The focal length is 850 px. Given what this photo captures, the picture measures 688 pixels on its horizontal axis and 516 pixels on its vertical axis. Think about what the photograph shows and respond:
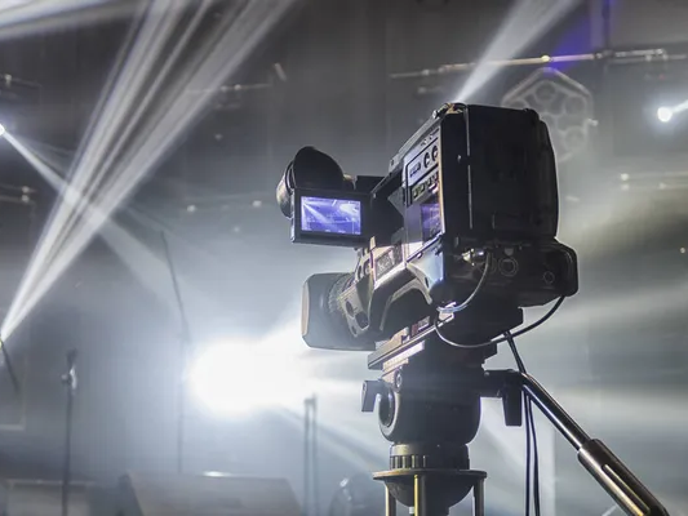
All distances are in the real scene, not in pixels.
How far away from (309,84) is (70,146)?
153 centimetres

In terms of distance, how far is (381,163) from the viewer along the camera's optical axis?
4.95 meters

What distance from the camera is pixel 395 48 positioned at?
4.93 meters

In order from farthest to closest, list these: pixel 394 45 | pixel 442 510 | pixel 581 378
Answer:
pixel 394 45 → pixel 581 378 → pixel 442 510

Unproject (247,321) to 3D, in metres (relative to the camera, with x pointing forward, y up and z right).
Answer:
(5.50, -0.41, -0.62)

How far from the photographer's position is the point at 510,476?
4445 mm

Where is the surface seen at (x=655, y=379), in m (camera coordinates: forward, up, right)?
(4.04, -0.58, 1.48)

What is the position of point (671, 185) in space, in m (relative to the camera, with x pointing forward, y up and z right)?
(4.38, 0.38, 1.69)

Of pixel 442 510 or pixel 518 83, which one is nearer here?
pixel 442 510

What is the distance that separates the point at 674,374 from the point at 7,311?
12.6 ft

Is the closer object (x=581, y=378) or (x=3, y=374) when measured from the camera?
(x=581, y=378)

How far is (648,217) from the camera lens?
14.4ft

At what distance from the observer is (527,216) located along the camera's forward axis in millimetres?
1090

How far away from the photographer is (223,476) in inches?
147

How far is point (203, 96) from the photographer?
203 inches

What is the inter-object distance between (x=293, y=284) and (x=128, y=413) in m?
1.35

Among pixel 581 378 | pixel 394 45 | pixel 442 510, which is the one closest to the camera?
pixel 442 510

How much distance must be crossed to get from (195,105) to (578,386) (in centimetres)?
278

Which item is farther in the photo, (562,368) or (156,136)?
(156,136)

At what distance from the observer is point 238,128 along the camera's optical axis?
5229mm

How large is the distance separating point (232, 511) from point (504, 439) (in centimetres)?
161

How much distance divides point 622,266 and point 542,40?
51.4 inches

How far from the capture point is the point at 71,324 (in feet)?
17.9
